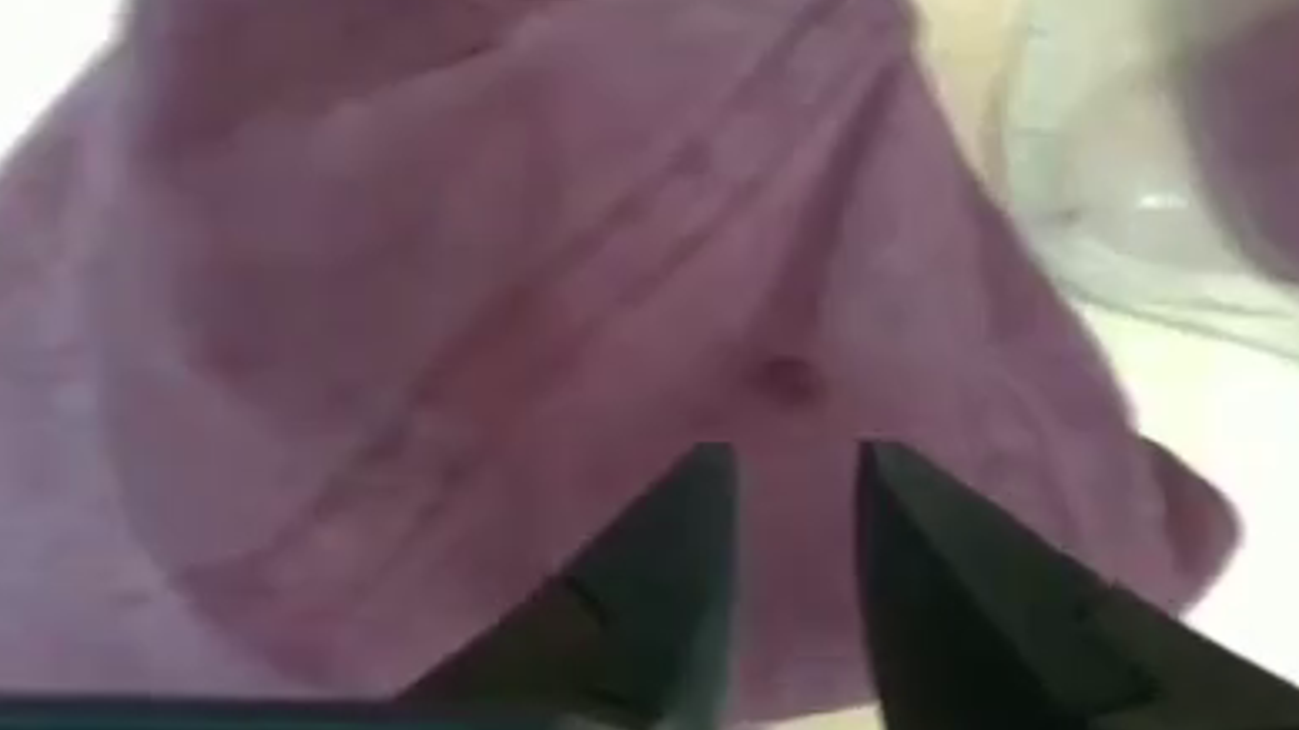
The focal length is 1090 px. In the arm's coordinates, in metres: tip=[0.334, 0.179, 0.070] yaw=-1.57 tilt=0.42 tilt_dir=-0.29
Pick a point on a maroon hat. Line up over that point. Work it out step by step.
Maroon hat: at (490, 209)
Spot straight below the gripper: (702, 443)
Gap right in the picture ≈ -0.035 m
Gap up in the picture ≈ 0.039 m
Picture right, in the arm's axes = (cos(yaw), sin(yaw)) = (cos(-1.57), sin(-1.57)) = (0.001, -1.000)
Picture up, in the arm's axes = (-sin(yaw), cos(yaw)) = (1.000, 0.001)
Move = gap right × picture right + gap up × picture up = -0.035 × (0.001, -1.000) + 0.039 × (1.000, 0.001) = (0.039, 0.035) m
Goal = tip + move = (0.334, 0.179) + (0.039, 0.035) = (0.373, 0.214) m
Length of the move = √(0.039² + 0.035²) = 0.052 m
Lined up before the move (within 0.02 m)? 0.052 ≥ 0.02, so no
